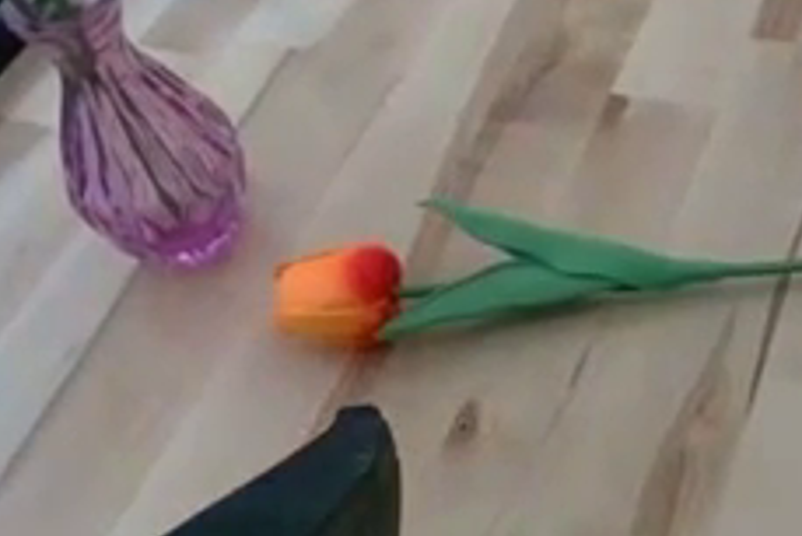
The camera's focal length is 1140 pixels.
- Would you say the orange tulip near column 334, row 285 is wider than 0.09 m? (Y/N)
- N
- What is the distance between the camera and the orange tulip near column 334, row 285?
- about 36.9 cm
